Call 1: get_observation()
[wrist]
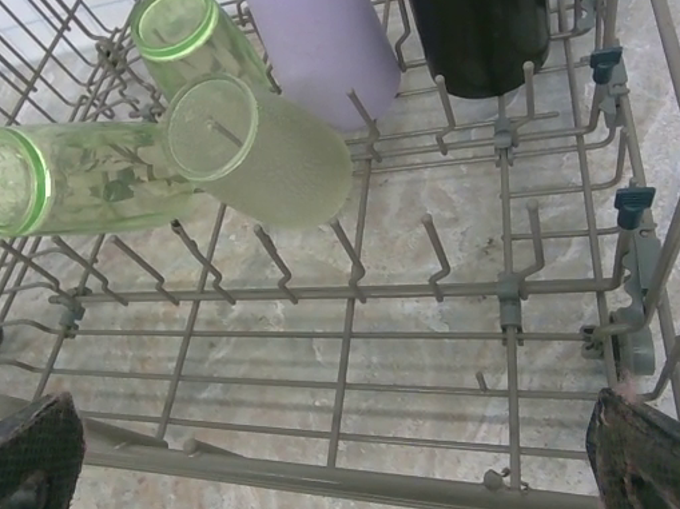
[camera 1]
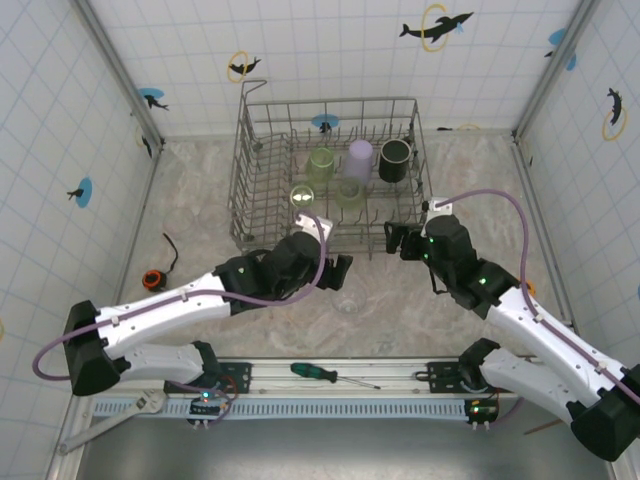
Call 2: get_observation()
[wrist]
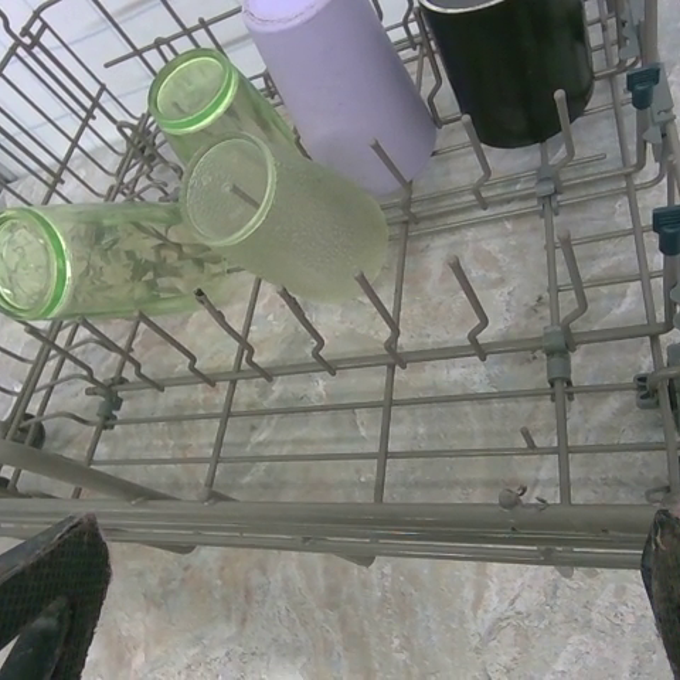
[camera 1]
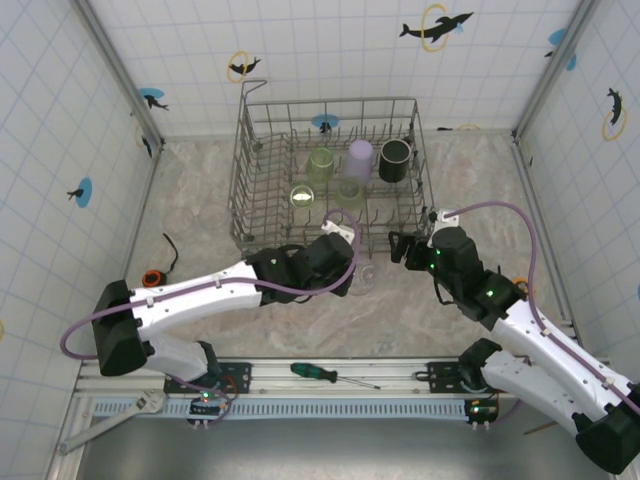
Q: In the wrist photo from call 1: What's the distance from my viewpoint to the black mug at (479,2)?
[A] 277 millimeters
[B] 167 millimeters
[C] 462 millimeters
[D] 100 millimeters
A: [A] 277 millimeters
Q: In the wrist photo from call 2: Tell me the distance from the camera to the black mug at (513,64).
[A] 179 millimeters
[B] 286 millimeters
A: [B] 286 millimeters
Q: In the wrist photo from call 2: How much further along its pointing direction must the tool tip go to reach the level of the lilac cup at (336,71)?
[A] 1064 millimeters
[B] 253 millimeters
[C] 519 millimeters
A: [B] 253 millimeters
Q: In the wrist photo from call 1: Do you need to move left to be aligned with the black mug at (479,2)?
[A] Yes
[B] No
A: [B] No
